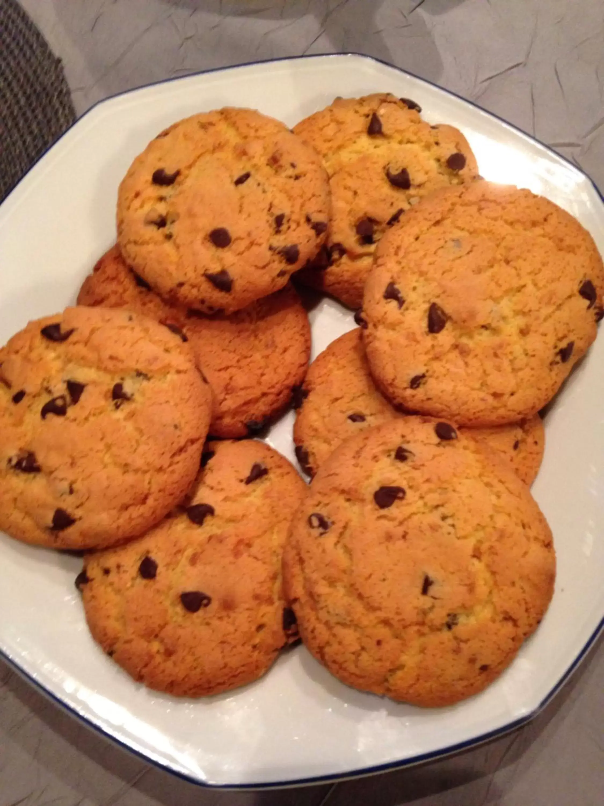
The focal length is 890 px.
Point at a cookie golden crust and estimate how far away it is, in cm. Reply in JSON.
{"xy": [416, 562], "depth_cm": 25.2}
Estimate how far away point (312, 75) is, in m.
0.320
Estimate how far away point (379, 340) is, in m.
0.271
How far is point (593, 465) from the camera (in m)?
0.283
